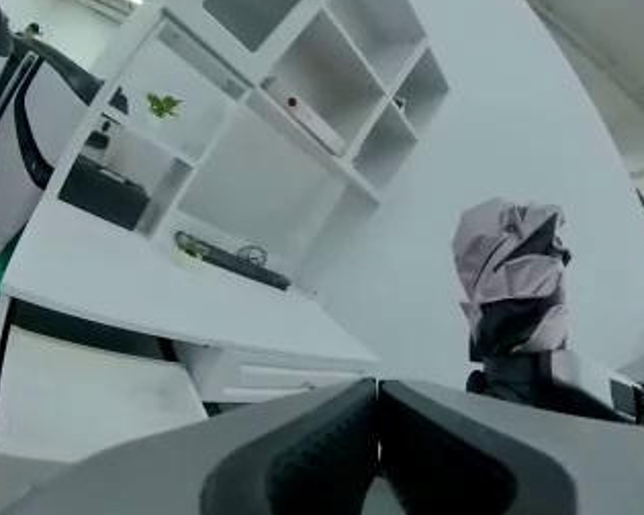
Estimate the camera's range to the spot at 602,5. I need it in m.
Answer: Roughly 2.371 metres
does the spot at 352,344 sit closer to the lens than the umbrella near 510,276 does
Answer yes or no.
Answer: No
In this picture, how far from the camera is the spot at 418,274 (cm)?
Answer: Roughly 128.8 centimetres
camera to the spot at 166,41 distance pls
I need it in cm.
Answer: Roughly 68.6 centimetres
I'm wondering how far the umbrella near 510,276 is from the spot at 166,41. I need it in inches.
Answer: Roughly 37.4 inches
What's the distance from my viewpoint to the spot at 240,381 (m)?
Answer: Roughly 0.664 metres
